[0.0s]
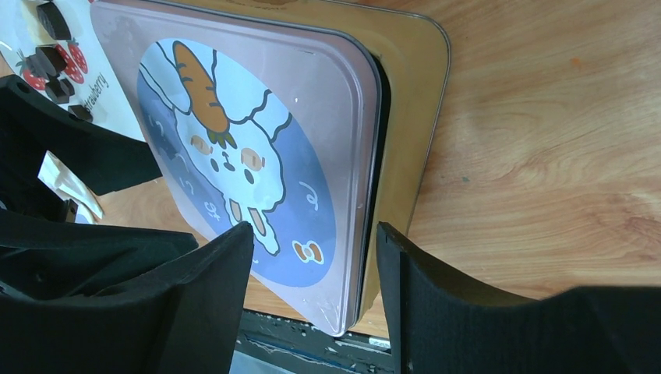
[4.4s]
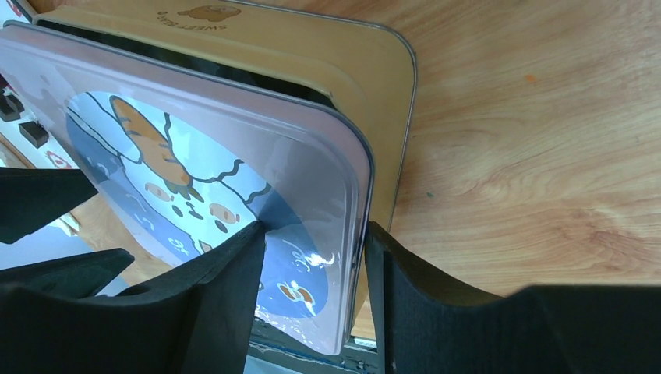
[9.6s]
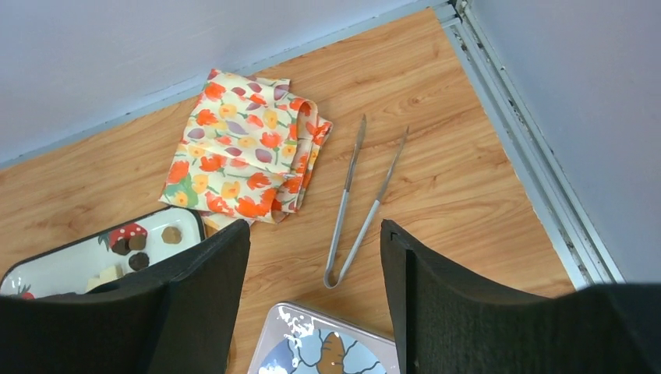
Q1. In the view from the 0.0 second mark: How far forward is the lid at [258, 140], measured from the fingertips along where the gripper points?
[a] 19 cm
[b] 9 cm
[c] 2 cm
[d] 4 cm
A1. d

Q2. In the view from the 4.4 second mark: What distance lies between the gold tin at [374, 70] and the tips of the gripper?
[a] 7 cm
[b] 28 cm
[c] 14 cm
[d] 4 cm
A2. a

